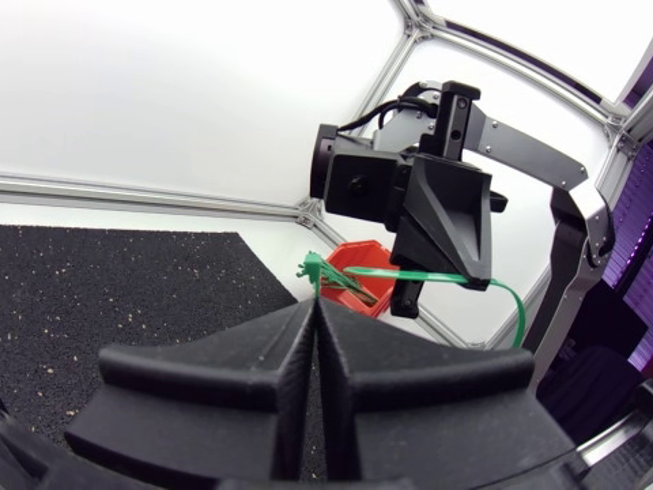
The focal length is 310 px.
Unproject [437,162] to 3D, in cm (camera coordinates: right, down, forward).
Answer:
(6.2, -4.5, 15.9)

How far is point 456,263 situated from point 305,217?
87.3 cm

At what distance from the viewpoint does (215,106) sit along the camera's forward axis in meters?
0.57

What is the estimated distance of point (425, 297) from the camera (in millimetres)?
839

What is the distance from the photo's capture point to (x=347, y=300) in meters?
0.59

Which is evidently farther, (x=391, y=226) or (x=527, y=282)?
(x=527, y=282)

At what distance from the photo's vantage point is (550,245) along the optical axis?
646 millimetres

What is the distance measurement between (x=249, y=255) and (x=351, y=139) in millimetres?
420

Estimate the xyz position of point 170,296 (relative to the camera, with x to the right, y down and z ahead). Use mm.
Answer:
(-224, 77, 403)

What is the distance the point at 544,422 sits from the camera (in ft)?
0.10

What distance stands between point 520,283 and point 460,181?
70.4 cm

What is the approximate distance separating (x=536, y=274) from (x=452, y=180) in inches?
27.92

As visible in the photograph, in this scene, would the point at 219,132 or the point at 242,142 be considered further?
the point at 242,142

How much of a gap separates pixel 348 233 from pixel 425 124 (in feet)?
2.44

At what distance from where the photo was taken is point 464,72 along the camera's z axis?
2.396 ft

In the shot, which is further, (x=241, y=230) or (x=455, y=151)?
(x=241, y=230)

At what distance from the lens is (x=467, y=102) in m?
0.15

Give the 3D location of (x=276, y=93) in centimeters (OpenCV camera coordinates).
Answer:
(-11.5, -35.3, 65.1)

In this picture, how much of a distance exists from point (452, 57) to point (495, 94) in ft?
0.59

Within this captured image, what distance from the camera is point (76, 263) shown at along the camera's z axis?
32.5 cm

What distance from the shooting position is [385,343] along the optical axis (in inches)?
2.33

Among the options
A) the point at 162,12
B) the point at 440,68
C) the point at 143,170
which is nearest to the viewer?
the point at 162,12

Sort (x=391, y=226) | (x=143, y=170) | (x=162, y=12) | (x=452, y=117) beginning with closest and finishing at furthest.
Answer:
(x=452, y=117) < (x=391, y=226) < (x=162, y=12) < (x=143, y=170)
